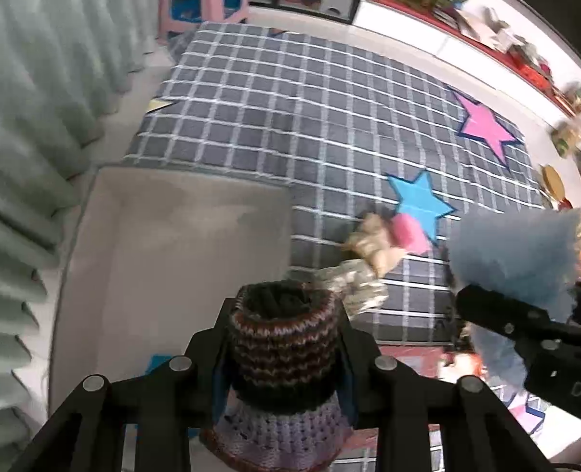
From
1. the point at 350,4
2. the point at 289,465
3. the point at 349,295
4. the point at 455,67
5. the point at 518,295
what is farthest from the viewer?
the point at 455,67

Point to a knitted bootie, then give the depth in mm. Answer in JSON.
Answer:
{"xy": [281, 382], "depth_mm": 76}

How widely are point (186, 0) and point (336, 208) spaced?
132.4 cm

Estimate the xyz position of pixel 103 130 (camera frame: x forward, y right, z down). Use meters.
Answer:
(0.936, -0.727, -0.412)

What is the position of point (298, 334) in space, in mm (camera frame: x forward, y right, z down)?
(78, 2, 27)

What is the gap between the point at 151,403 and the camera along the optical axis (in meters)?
0.06

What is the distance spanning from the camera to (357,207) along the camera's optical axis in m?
0.39

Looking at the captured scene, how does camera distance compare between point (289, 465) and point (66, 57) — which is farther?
point (66, 57)

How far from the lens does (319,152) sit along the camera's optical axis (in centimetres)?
40.9

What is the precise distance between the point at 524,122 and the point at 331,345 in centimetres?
233.2

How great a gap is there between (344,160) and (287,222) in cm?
18.5

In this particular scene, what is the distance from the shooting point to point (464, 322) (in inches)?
14.32

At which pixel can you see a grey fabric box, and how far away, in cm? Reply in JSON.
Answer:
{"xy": [173, 252], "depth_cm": 32.2}

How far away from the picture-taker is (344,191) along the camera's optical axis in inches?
15.58

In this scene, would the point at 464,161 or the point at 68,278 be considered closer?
the point at 68,278

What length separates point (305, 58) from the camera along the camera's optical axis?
473 millimetres

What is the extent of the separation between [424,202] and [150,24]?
137.3cm

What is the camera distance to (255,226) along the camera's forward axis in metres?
0.35

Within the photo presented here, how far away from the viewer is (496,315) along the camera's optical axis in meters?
0.11
